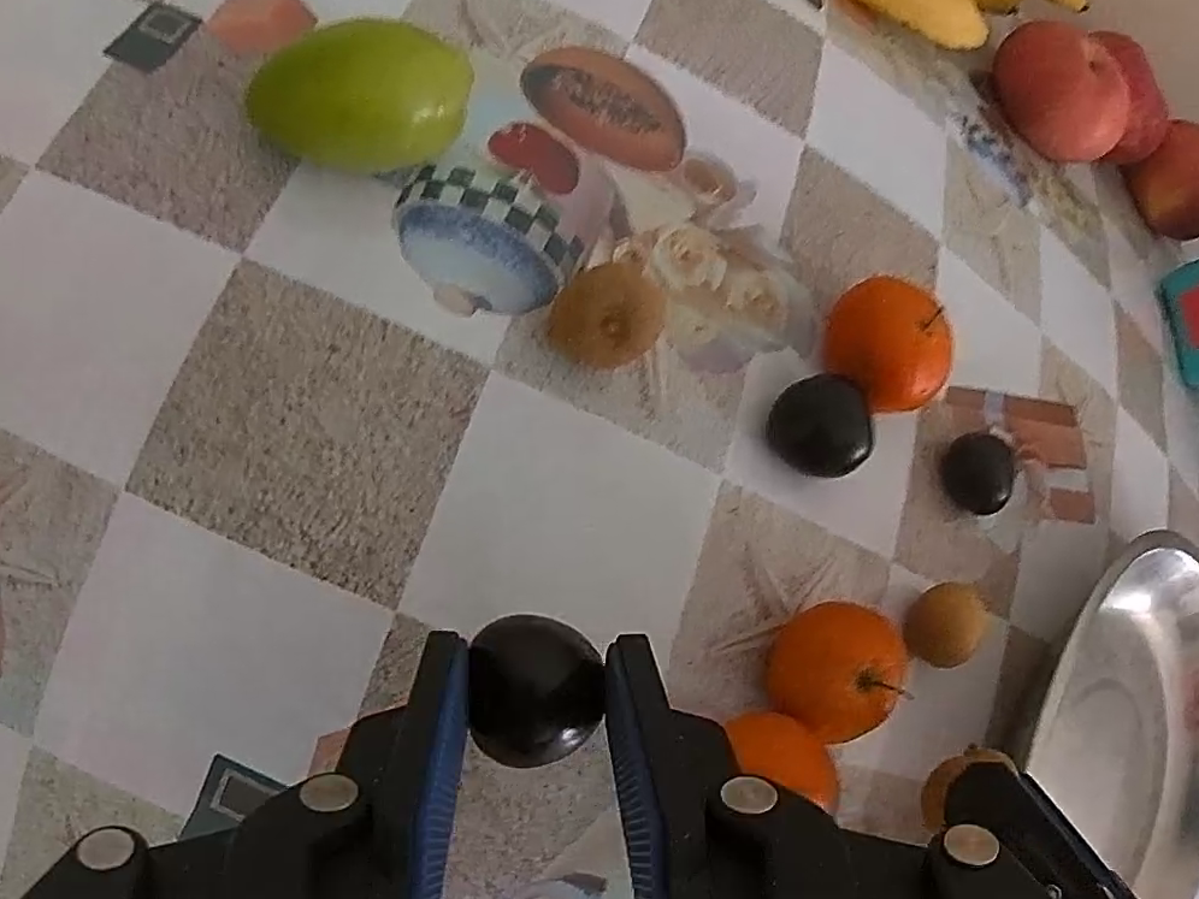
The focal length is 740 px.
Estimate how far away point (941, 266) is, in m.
0.236
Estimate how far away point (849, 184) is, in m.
0.227
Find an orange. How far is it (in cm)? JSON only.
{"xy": [886, 336], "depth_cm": 18.4}
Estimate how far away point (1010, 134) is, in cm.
27.9
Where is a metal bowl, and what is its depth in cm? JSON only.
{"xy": [1133, 733], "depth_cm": 24.0}
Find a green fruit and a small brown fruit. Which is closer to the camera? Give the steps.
Green fruit: at (365, 96), depth ≈ 14.7 cm
Small brown fruit: at (606, 320), depth ≈ 16.8 cm
Compare the depths: 14.7 < 16.8
Answer: green fruit
